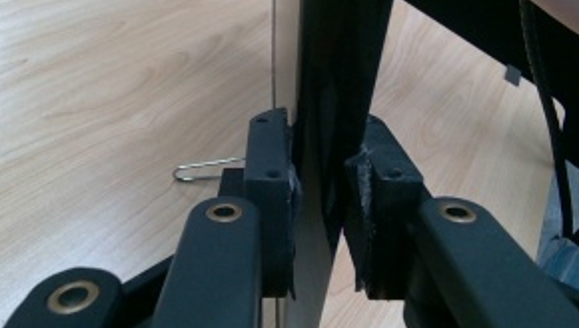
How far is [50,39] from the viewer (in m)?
0.341

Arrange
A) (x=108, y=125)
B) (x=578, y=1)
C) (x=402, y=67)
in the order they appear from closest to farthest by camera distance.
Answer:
(x=108, y=125), (x=578, y=1), (x=402, y=67)

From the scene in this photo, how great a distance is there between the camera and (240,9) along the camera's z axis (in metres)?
0.468

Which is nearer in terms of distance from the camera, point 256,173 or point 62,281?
point 62,281

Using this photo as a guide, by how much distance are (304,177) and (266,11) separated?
430 millimetres

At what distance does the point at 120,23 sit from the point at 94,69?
0.070 meters

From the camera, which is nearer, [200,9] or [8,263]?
[8,263]

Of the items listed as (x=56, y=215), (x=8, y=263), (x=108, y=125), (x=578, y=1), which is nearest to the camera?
(x=8, y=263)

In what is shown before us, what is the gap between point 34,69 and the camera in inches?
12.44

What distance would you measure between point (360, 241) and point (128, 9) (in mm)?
392

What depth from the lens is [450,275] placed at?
0.064m

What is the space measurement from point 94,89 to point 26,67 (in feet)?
0.172

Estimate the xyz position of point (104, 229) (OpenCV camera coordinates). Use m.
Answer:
(-0.113, 0.040, 0.262)

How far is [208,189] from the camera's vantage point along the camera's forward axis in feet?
1.009

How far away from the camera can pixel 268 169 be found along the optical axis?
0.084m

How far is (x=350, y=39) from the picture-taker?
0.071m

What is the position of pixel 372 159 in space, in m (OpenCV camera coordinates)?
(0.016, -0.001, 0.087)

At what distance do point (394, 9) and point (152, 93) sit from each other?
15.65 inches

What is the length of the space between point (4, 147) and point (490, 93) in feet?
1.700

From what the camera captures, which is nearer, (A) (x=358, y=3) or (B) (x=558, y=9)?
(A) (x=358, y=3)

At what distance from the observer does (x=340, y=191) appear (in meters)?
0.091

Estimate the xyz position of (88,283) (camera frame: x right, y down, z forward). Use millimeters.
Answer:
(-29, 17, 61)

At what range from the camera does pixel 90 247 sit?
25.3 centimetres
